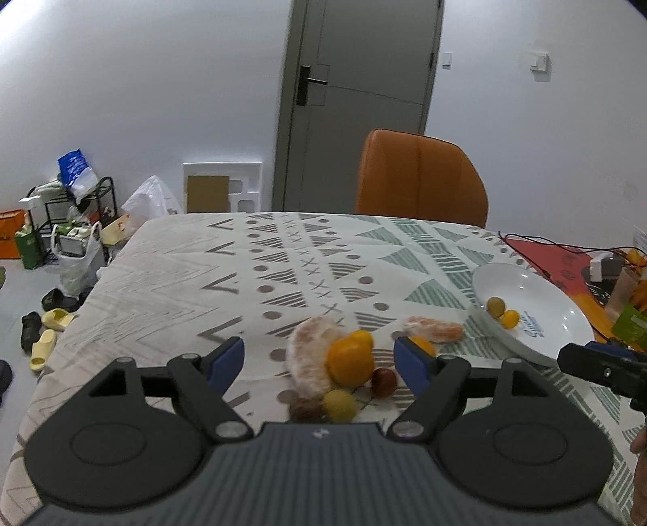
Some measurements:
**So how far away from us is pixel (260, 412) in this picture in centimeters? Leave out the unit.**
21.1

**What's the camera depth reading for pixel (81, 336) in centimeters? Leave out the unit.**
23.0

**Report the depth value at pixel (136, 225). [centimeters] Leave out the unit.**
141.5

